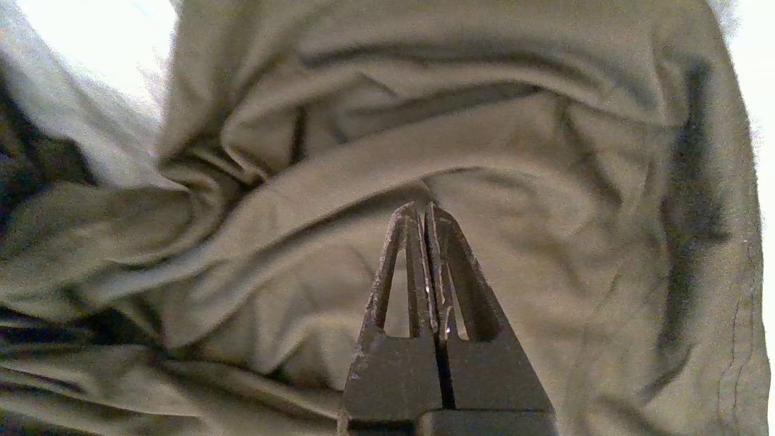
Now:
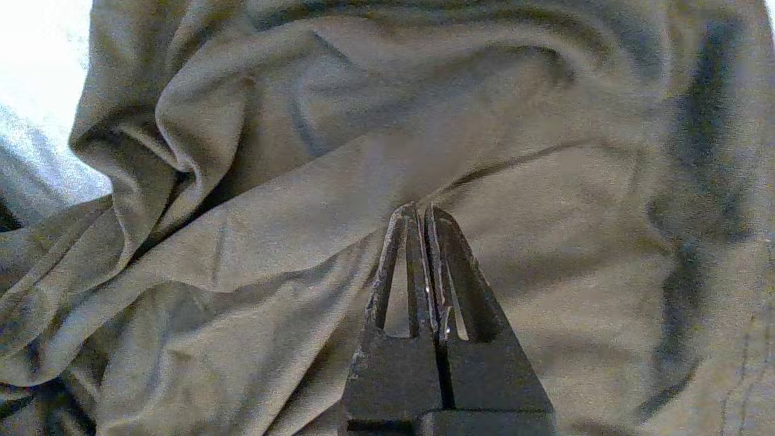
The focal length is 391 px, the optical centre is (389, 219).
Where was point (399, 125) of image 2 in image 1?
[433, 147]
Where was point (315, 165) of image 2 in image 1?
[362, 180]
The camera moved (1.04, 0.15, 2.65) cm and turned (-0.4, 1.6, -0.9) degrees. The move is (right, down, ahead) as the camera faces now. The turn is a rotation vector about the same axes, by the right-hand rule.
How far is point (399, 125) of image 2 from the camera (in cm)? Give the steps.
In image 1: (433, 147)
Lens distortion: small
Corrected for the turn = (433, 147) rotated by (0.4, -1.6, 0.9) degrees = (423, 145)
Parallax in x = 423 - 399 = 24 px
Pixels from centre = 423 - 389 = 34 px
Depth = (focal length * move right - pixels from centre * move ahead) / parallax = (391 * 1.04 - 34 * 2.65) / 24 = (406.64 - 90.1) / 24 = 316.54 / 24 = 13.2 cm
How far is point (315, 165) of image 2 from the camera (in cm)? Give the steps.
In image 1: (362, 180)
Lens distortion: small
Corrected for the turn = (362, 180) rotated by (0.4, -1.6, 0.9) degrees = (352, 177)
Parallax in x = 352 - 315 = 37 px
Pixels from centre = 352 - 389 = -37 px
Depth = (focal length * move right - pixels from centre * move ahead) / parallax = (391 * 1.04 - (-37) * 2.65) / 37 = (406.64 - (-98.05)) / 37 = 504.69 / 37 = 13.6 cm
